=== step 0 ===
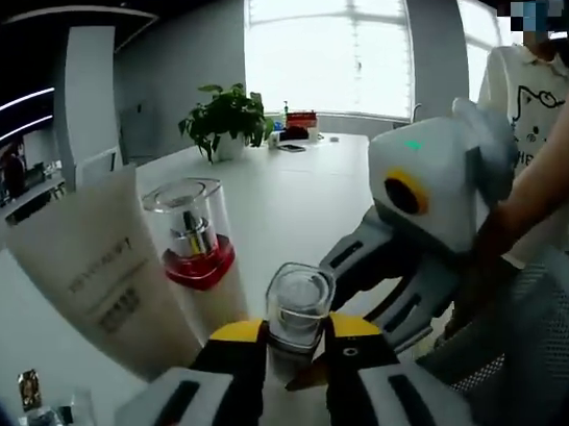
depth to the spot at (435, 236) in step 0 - 10 centimetres
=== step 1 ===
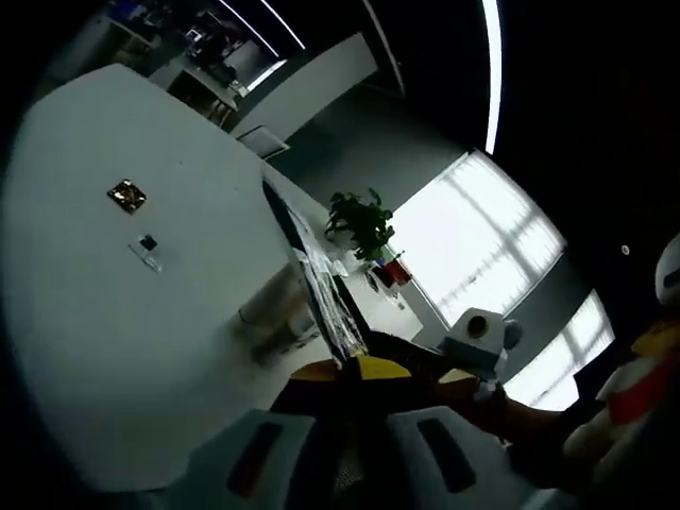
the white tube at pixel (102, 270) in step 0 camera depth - 6 centimetres
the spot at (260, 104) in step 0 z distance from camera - 85 centimetres
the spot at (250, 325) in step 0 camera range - 10 centimetres
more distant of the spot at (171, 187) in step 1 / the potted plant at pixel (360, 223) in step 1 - the potted plant at pixel (360, 223) in step 1
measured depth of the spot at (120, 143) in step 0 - 280 centimetres
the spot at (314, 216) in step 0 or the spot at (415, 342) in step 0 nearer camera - the spot at (415, 342) in step 0
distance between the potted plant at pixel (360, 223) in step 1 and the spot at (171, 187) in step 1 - 83 centimetres
